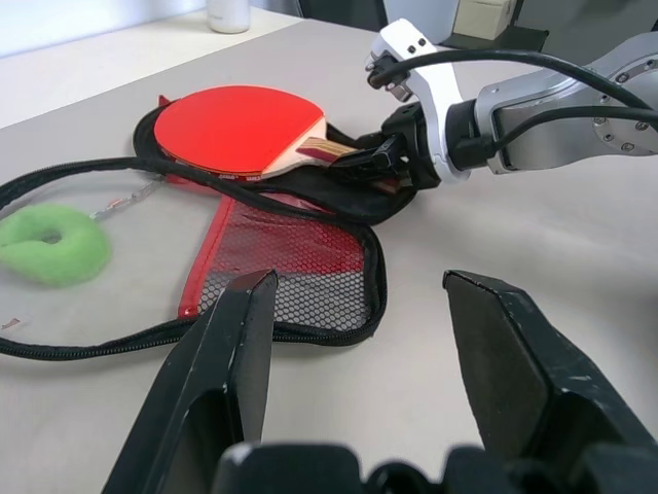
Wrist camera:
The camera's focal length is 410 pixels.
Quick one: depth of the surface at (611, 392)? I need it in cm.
6.3 centimetres.

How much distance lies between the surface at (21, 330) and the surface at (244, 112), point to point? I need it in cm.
26.9 centimetres.

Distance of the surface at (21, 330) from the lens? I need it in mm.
228 millimetres.

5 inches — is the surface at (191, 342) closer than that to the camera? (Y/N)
Y.

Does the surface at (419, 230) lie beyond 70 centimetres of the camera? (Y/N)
N.

